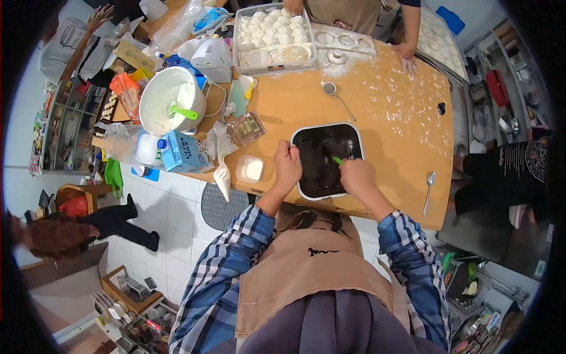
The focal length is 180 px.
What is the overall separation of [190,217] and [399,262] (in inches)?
57.07

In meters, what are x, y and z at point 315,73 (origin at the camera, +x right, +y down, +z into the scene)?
(0.111, -0.359, 0.541)

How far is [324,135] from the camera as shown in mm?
562

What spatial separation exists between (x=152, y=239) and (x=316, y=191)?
1.548m

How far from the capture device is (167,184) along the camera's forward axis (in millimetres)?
1325

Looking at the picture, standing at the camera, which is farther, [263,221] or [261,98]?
[261,98]

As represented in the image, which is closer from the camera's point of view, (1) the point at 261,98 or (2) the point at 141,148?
(2) the point at 141,148

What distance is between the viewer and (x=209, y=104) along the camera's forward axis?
557 mm

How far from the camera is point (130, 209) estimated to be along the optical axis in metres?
1.332

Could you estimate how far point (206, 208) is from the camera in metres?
0.848

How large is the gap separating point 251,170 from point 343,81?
433mm

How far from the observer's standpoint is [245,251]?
322 mm

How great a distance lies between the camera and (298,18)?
1.611 feet

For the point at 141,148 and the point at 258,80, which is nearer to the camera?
the point at 141,148

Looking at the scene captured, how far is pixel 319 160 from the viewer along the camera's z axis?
55.9cm

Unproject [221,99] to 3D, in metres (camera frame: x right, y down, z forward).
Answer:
(-0.212, -0.270, 0.552)

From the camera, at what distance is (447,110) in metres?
0.493

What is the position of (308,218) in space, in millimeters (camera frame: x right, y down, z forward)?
(65, 104, 460)

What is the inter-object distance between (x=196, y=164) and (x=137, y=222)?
151.8cm

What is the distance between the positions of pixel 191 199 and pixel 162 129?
96.3cm

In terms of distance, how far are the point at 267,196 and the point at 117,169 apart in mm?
1937
